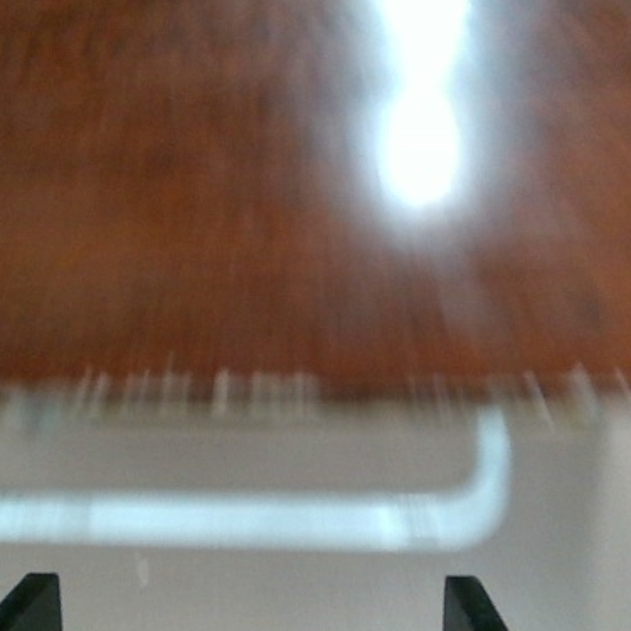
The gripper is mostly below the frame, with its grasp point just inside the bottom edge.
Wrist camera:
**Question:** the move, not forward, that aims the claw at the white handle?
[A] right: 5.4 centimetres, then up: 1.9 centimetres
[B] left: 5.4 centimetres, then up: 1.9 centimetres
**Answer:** [A] right: 5.4 centimetres, then up: 1.9 centimetres

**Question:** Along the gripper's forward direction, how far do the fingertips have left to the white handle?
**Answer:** 1.5 centimetres

